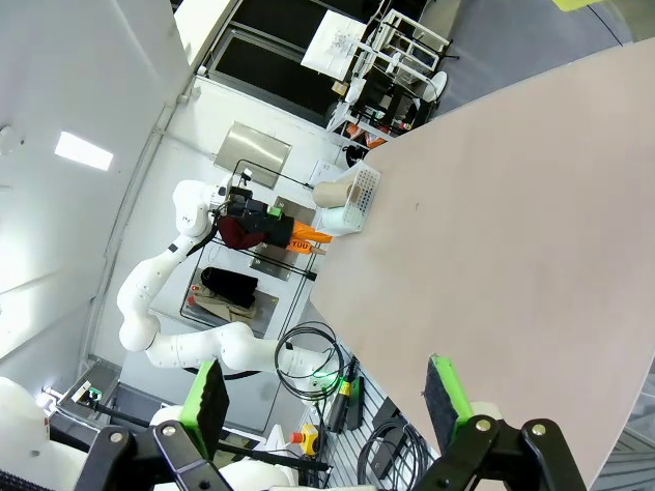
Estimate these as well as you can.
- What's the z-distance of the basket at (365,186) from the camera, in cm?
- 111.9 cm.
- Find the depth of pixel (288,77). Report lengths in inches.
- 177.2 in.
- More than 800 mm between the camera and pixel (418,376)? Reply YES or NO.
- NO.
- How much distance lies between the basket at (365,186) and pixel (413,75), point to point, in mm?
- 2593 mm.
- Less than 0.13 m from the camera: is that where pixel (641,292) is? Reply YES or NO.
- NO.
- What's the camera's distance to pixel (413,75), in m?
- 3.188 m.
